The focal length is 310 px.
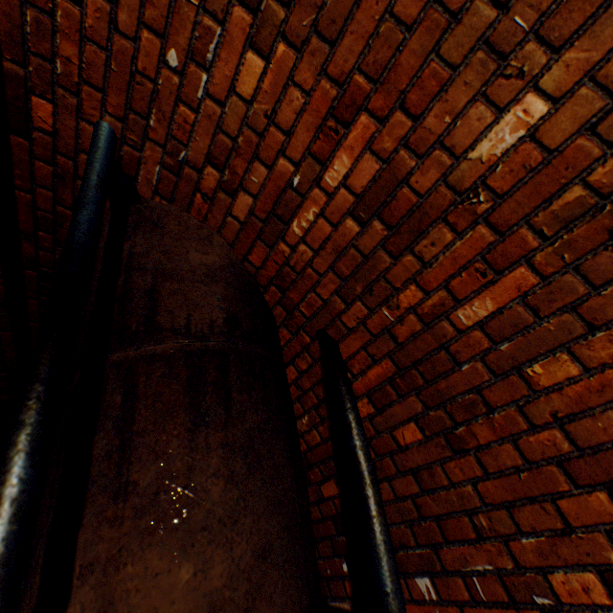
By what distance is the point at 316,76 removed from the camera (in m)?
1.08

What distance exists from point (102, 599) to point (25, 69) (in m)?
1.86

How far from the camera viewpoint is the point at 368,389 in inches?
58.0

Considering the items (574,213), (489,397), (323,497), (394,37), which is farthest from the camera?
(323,497)

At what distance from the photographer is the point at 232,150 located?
132cm

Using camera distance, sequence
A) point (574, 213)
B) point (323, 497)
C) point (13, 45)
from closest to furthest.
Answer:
point (574, 213), point (13, 45), point (323, 497)

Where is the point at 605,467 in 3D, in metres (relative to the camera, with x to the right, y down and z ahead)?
(0.86, 0.46, 0.88)

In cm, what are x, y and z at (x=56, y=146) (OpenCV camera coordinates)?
(-117, -76, 144)

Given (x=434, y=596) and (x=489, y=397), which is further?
(x=434, y=596)

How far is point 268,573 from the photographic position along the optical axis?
94 cm

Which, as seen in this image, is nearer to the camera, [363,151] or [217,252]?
[363,151]

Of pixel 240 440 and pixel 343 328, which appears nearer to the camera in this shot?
pixel 240 440

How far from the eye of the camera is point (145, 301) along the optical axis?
130 cm

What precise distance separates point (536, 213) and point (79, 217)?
5.17 feet

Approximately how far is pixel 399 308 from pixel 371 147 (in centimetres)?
63

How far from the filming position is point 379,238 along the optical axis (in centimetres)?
123

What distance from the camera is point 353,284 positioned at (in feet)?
4.49

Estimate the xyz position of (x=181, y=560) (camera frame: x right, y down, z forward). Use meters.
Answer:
(-0.35, 0.70, 0.85)

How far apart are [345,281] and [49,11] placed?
1.48m

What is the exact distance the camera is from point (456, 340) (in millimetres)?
1153

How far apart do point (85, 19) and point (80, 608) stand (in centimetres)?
187

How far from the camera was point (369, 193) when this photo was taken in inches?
46.6

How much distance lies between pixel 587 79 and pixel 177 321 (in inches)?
58.1
